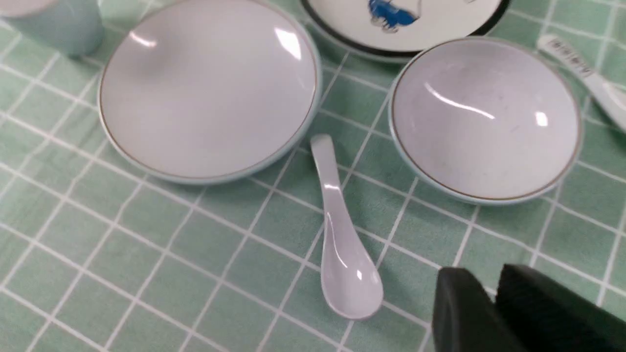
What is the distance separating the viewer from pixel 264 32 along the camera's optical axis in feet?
1.27

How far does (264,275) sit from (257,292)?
0.01 meters

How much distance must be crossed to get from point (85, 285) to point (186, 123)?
5.63 inches

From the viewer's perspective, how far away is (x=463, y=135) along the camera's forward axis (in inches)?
13.83

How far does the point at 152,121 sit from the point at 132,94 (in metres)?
0.03

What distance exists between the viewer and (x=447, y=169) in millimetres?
342

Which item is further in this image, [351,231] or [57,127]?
[57,127]

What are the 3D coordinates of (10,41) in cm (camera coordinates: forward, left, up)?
(41.5, 29.2, 13.4)

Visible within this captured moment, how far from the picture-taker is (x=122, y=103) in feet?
1.20

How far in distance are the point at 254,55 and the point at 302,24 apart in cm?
5.6

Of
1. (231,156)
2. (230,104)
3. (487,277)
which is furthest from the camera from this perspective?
(230,104)

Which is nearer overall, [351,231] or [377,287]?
[377,287]

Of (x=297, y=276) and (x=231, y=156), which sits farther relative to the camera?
(x=231, y=156)

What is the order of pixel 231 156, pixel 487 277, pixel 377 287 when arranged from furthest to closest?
1. pixel 231 156
2. pixel 487 277
3. pixel 377 287

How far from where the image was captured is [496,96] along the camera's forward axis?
0.35 meters

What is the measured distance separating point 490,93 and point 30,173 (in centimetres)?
37.5

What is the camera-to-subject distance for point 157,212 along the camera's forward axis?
34.3cm

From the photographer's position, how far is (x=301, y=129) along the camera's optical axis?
34.0cm

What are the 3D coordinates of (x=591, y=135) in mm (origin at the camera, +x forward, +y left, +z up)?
(345, -208, 38)

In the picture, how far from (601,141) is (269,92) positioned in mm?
263

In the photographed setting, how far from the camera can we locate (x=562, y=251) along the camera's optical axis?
31.6 cm

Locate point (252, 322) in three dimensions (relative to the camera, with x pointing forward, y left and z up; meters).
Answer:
(0.311, 0.048, -0.097)

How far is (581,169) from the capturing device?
0.34 m
